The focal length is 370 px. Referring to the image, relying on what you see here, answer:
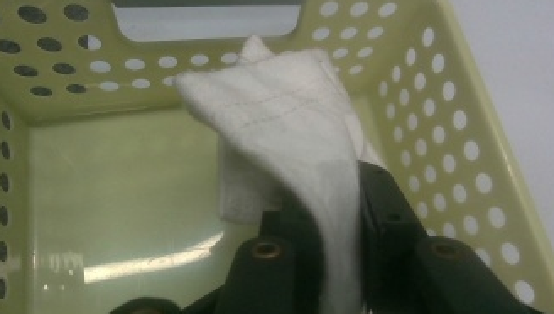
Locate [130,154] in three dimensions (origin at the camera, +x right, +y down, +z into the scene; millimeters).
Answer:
(-78, -1, 202)

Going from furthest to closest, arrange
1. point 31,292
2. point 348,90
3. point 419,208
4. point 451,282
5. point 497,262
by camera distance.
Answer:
point 348,90, point 419,208, point 31,292, point 497,262, point 451,282

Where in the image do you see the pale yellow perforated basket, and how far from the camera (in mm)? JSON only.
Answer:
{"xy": [465, 135], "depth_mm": 159}

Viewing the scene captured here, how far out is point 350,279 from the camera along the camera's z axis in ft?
0.275

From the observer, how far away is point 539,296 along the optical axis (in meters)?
0.129

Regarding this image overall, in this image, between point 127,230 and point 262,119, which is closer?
point 262,119

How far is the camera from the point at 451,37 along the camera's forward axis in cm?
16.2

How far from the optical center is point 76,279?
0.177 m

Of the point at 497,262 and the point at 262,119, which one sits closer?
the point at 262,119

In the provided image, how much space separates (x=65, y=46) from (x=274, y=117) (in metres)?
0.119

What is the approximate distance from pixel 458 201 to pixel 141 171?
0.531 ft

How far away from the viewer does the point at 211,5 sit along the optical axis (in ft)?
0.520

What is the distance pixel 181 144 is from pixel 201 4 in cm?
8.0

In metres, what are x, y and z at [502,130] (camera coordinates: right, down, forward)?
(0.093, -0.011, 0.145)

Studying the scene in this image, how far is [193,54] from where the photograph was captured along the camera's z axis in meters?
0.184

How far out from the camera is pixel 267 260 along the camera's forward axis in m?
0.069

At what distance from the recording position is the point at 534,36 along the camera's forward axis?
291 mm

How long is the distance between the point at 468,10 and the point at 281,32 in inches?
7.55
